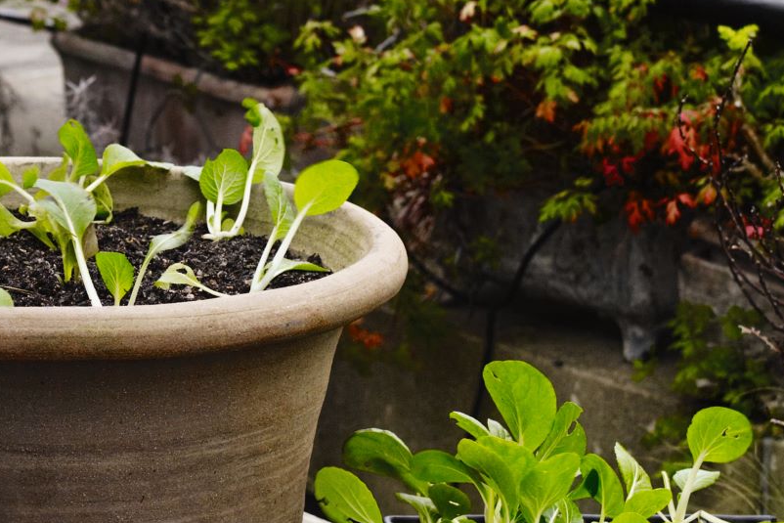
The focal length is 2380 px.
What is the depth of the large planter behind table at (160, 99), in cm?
360.5
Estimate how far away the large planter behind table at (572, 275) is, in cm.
286.3
